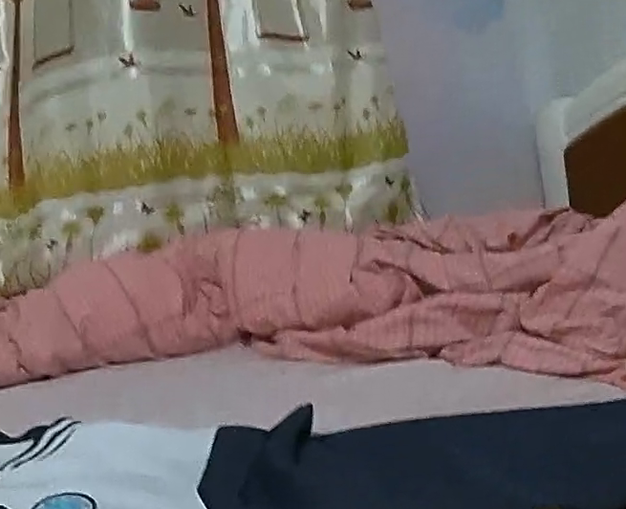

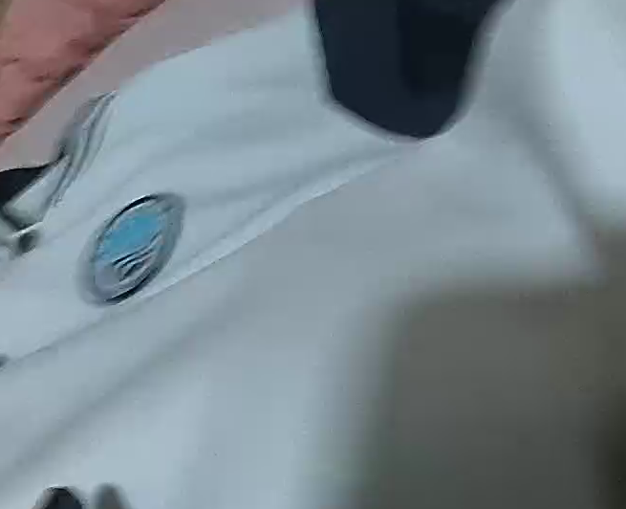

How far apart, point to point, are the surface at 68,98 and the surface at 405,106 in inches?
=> 20.9 inches.
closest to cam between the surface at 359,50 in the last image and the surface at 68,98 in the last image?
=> The surface at 359,50 in the last image.
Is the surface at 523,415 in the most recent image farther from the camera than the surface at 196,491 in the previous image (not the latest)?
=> No.
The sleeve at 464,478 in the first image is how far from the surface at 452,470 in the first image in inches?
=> 0.7 inches.
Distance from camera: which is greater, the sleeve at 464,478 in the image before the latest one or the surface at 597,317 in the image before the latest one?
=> The surface at 597,317 in the image before the latest one.
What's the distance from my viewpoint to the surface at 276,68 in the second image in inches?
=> 12.7 inches.
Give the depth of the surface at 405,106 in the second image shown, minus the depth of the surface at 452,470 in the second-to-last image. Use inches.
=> -7.1 inches.
